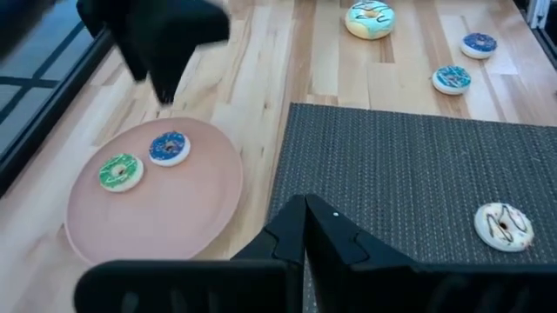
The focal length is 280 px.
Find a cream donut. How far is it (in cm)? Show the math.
Position in the image: (370, 16)
Endpoints: (346, 17), (393, 22)
Span in pixels = √((393 - 346)² + (22 - 17)²) = 47 px
True span ≈ 7.8 cm
Depth = focal length · true span / span in pixels = 280 · 7.8 / 47 = 46.5 cm
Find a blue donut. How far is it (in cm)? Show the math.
Position in the image: (167, 146)
Endpoints: (150, 155), (185, 137)
Span in pixels = √((185 - 150)² + (155 - 137)²) = 39 px
True span ≈ 4.6 cm
Depth = focal length · true span / span in pixels = 280 · 4.6 / 39 = 33.0 cm
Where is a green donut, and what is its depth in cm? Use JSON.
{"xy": [118, 169], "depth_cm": 32.8}
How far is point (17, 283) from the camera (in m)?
0.282
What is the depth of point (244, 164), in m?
0.349
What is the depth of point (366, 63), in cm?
44.3
